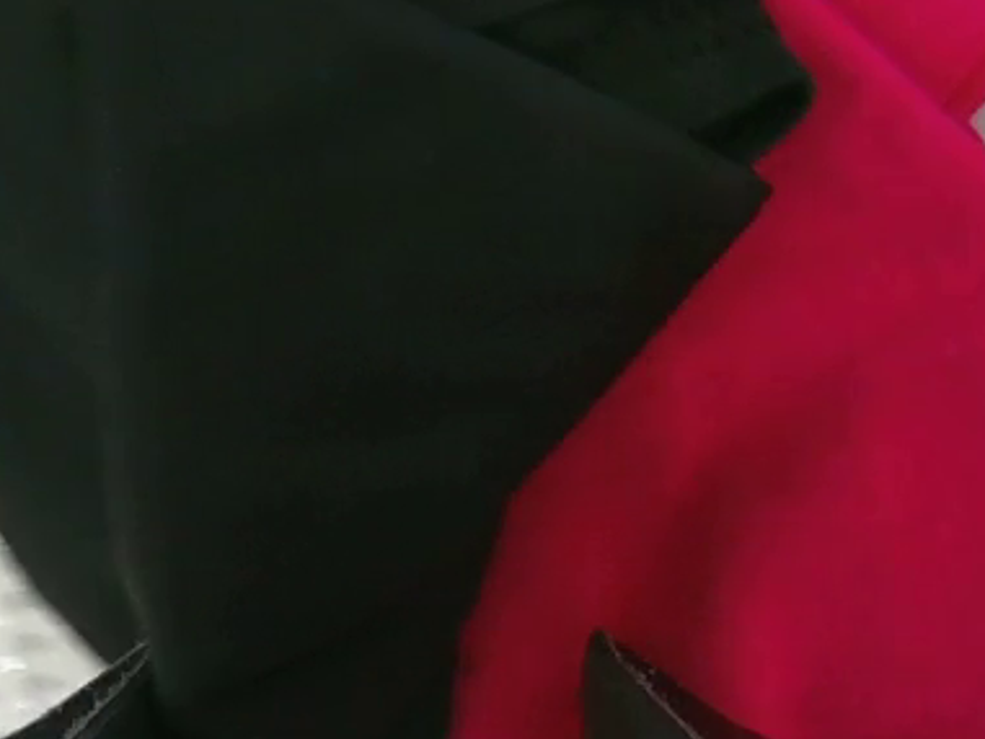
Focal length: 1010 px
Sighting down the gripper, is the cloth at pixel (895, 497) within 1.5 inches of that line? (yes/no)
no
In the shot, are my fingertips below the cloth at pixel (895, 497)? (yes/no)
yes
